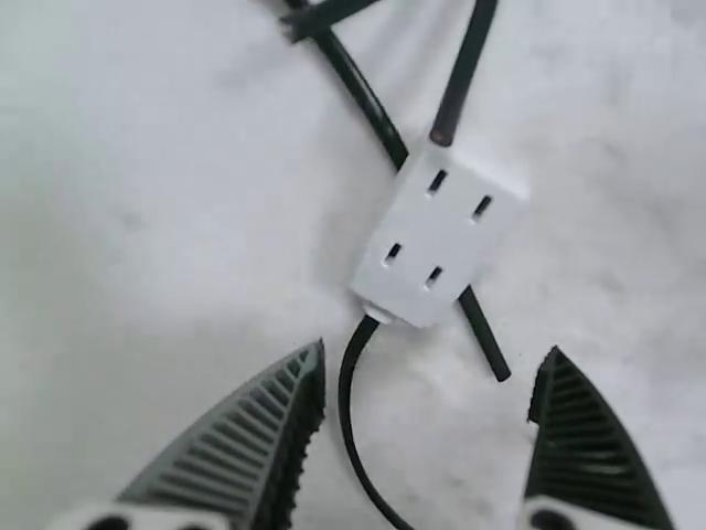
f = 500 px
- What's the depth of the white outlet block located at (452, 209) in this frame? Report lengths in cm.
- 12.5 cm
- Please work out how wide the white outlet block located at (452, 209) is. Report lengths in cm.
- 2.9 cm
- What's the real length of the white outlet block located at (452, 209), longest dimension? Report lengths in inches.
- 1.8 in
